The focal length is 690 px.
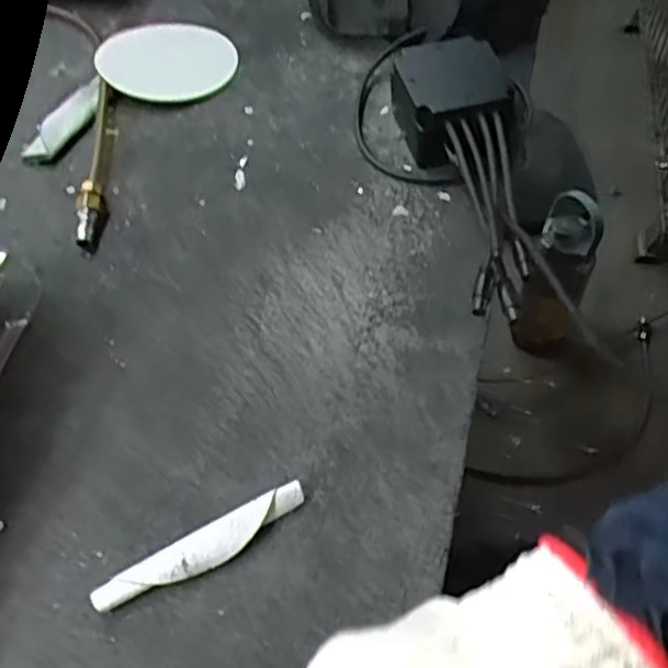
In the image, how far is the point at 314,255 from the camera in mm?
487

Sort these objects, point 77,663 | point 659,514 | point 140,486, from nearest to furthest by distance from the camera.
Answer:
point 659,514, point 77,663, point 140,486

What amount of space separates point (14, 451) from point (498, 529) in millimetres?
925

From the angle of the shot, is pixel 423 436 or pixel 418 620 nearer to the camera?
pixel 418 620

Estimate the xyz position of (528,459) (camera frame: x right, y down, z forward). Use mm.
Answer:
(377, 243, 1302)

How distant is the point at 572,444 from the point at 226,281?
1001 mm

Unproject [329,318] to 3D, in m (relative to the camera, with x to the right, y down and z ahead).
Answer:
(-0.003, -0.010, 0.455)

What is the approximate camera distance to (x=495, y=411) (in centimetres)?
135.8

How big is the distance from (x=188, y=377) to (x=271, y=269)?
9.9 cm

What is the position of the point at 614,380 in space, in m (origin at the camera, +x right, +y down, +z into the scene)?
(0.601, 0.099, 1.444)

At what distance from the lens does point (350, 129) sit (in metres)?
0.57

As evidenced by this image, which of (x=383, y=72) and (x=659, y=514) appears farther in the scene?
(x=383, y=72)

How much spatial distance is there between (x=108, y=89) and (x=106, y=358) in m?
0.27

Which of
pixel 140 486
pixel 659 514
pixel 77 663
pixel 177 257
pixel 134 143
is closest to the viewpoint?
pixel 659 514

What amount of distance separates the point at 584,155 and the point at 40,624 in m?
2.47

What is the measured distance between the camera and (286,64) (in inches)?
24.68

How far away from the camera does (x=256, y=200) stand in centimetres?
52.7

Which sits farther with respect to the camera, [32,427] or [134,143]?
[134,143]

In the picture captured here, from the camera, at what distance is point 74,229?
1.700 feet

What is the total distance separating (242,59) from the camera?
635mm

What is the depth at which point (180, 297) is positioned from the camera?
471 millimetres

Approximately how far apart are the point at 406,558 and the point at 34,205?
0.39 meters

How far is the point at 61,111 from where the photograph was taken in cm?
58.7
